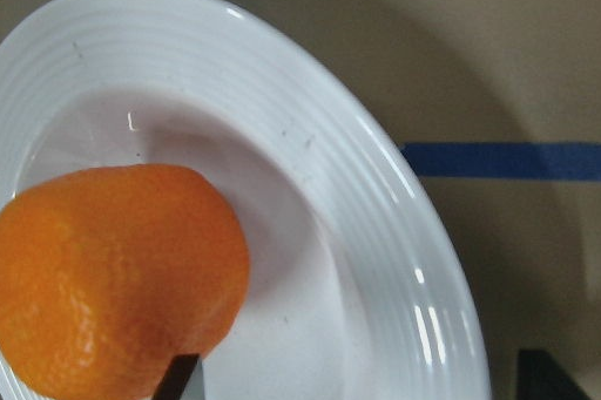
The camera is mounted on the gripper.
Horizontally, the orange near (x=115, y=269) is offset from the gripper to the left.
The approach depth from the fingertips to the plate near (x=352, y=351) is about 8 mm.
